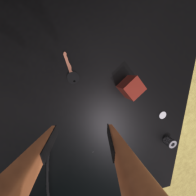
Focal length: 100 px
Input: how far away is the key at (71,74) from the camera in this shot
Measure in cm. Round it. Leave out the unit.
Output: 17
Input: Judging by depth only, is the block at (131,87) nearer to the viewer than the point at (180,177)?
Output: yes
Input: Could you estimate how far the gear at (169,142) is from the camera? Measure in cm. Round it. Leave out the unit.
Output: 25
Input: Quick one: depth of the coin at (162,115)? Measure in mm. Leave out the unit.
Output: 245
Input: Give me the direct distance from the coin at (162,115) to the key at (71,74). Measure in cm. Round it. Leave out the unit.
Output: 23
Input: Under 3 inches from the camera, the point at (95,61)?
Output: no
